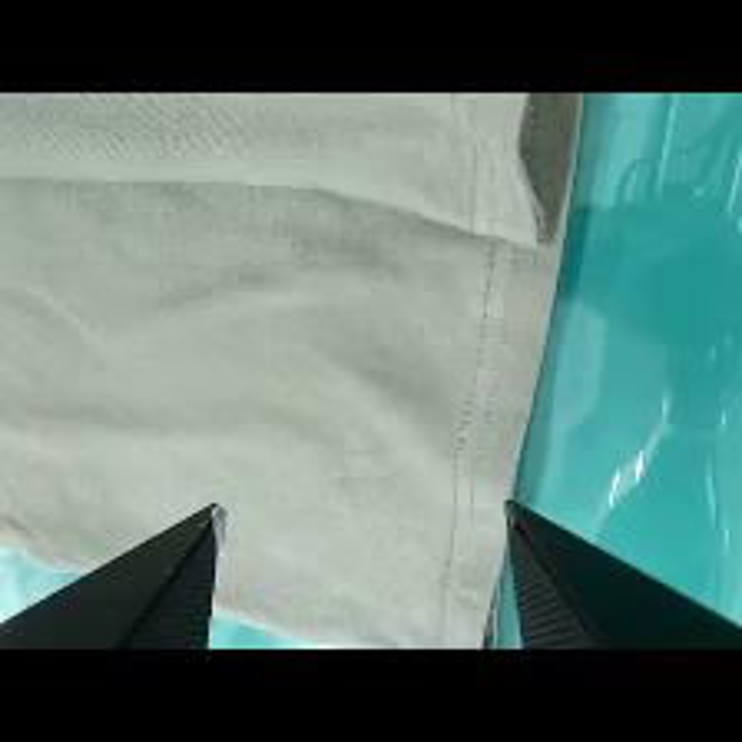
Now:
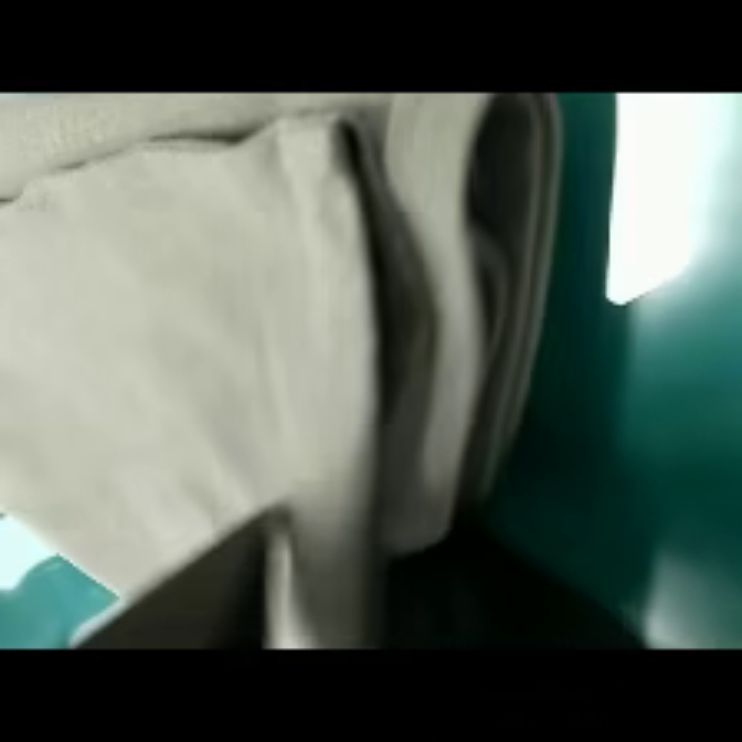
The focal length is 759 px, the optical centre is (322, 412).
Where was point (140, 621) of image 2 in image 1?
on the gripper
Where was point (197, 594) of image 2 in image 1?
on the gripper
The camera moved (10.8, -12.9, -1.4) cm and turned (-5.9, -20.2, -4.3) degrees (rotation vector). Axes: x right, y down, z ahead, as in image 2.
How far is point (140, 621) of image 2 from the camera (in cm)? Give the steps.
In image 1: it moves with the camera, so can't triangulate
Depth by eye ≈ 11.1 cm
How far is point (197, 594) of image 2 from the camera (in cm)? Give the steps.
In image 1: it moves with the camera, so can't triangulate
Depth by eye ≈ 11.9 cm
